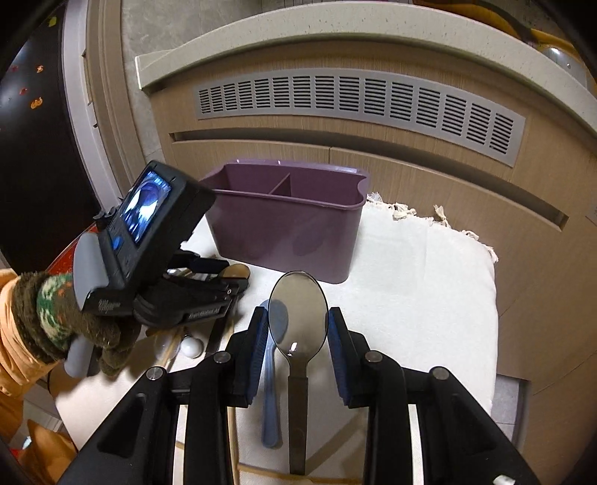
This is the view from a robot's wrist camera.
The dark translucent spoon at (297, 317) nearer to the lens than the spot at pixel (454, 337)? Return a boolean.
true
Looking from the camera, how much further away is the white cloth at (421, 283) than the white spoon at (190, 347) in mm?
51 mm
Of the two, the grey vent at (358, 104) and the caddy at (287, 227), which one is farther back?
the grey vent
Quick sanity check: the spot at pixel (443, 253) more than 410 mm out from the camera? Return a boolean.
false
